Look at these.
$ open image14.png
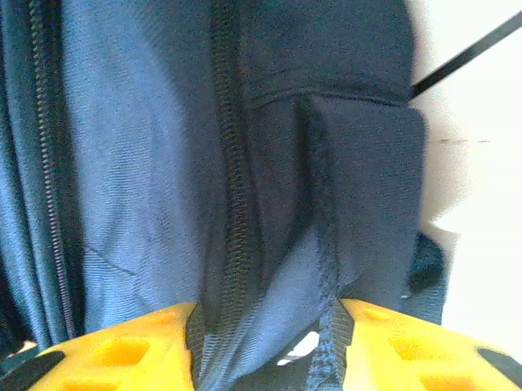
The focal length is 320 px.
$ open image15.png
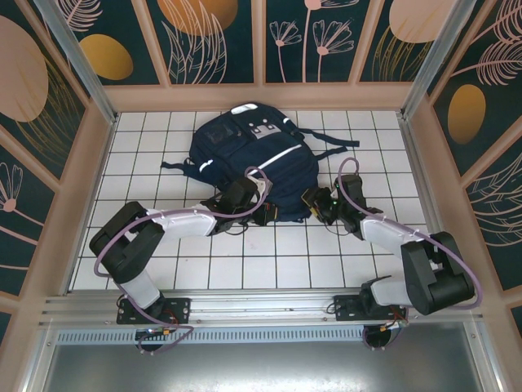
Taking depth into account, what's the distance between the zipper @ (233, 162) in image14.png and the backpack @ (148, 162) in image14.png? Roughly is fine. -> 1 inch.
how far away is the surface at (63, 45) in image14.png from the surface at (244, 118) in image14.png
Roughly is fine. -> 2 inches.
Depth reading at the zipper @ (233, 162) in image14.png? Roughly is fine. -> 3 inches.
